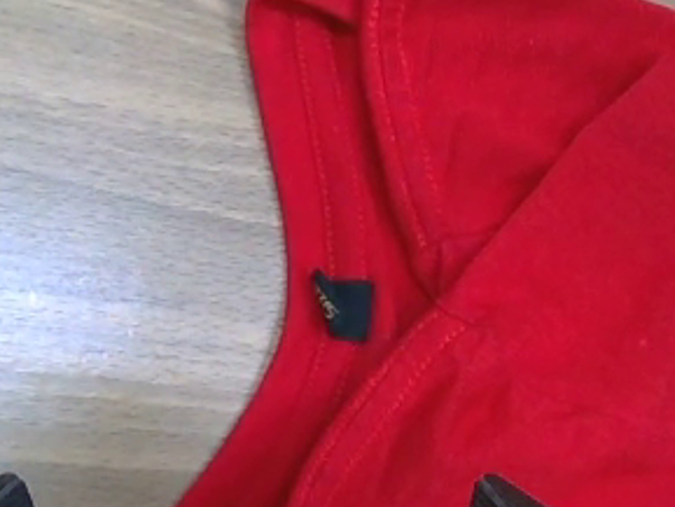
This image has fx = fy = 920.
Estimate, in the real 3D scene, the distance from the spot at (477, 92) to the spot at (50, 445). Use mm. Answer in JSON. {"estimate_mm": 149}
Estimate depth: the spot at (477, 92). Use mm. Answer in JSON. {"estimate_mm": 262}
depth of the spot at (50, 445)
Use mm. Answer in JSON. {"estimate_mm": 222}
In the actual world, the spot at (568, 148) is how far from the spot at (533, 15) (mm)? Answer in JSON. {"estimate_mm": 38}
